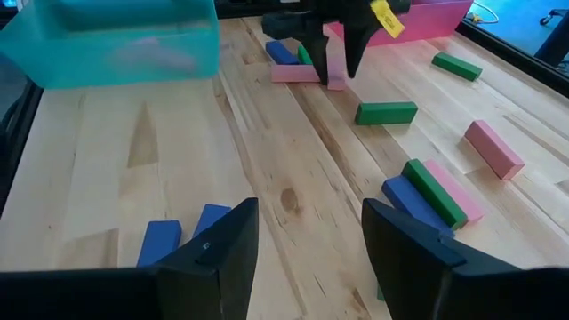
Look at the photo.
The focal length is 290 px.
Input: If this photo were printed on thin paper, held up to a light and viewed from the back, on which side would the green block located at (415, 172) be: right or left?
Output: left
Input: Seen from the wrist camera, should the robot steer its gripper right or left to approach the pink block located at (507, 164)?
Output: right
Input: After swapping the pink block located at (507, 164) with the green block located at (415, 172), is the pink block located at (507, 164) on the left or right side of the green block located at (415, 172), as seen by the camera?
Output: left
